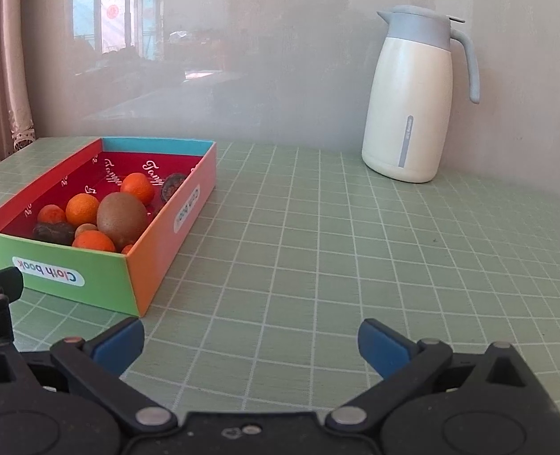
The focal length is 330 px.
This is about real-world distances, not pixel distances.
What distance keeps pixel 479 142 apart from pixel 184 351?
0.61 meters

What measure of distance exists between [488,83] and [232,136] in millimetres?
505

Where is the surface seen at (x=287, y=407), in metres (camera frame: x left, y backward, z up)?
(-0.006, -0.174, -0.105)

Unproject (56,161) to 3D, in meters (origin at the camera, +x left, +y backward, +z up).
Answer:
(0.383, -0.472, 0.120)

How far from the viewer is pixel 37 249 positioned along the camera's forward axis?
194mm

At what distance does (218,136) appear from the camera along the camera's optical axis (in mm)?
616

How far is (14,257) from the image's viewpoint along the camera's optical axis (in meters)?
0.20

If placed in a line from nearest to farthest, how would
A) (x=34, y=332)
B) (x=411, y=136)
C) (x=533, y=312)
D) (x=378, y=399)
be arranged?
(x=378, y=399)
(x=34, y=332)
(x=533, y=312)
(x=411, y=136)

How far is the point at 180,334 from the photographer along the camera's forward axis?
8.50 inches

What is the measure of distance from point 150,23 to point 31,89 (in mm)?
364

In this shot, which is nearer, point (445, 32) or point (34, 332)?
point (34, 332)

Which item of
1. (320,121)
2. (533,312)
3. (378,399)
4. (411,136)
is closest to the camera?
(378,399)

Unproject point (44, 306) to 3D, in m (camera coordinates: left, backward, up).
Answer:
(0.189, -0.214, -0.062)

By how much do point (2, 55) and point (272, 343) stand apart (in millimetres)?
811

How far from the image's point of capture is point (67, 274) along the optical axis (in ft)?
0.67

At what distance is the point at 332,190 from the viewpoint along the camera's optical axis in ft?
1.41

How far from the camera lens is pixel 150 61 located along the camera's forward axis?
0.55 metres

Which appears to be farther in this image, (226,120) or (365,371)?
(226,120)

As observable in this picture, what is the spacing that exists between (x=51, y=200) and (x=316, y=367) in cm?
32.1

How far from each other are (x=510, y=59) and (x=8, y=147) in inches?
42.97

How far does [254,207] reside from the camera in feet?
1.24

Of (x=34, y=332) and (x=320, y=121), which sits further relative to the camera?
(x=320, y=121)

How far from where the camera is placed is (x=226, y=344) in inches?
8.39
